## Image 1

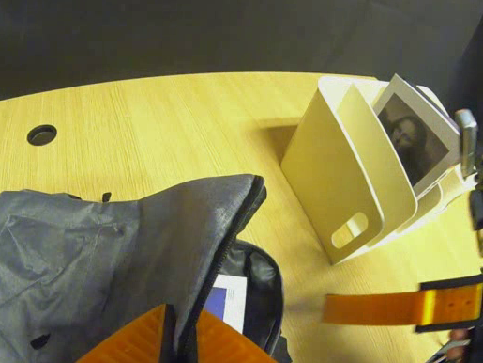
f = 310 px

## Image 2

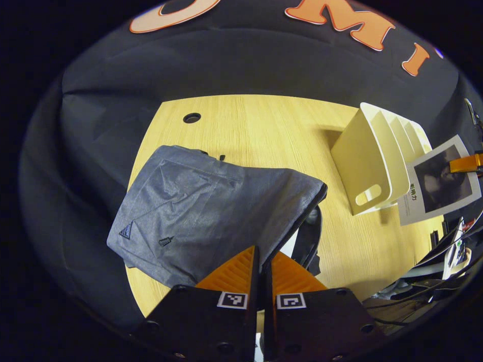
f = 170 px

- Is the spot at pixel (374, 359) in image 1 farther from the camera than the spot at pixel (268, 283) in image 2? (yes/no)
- Yes.
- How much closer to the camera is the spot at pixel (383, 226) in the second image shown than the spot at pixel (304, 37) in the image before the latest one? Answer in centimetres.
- 35.5 cm.
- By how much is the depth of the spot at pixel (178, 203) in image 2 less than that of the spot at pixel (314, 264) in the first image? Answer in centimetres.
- 14.0 cm.
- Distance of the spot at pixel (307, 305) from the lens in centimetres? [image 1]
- Around 38.9 cm.
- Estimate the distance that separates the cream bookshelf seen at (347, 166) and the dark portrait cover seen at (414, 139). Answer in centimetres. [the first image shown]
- Around 13.2 cm.
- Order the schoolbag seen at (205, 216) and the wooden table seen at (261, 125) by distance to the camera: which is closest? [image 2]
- The schoolbag.
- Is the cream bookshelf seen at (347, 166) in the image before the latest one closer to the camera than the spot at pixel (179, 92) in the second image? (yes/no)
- Yes.
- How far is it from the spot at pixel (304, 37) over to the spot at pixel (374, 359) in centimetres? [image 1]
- Around 76.7 cm.
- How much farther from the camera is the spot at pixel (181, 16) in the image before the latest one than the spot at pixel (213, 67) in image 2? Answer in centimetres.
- 9.2 cm.
